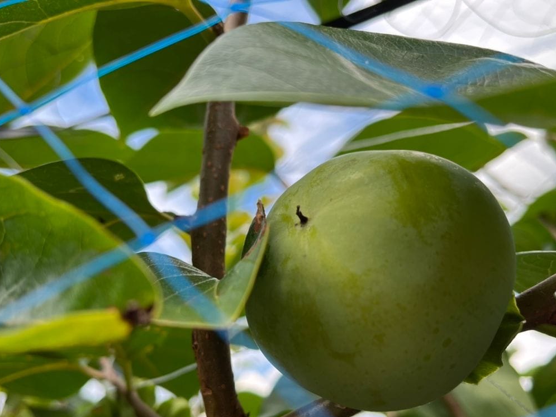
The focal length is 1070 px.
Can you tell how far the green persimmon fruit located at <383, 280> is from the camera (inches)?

10.1

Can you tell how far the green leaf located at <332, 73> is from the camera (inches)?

9.5

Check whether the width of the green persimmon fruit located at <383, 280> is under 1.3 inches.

No

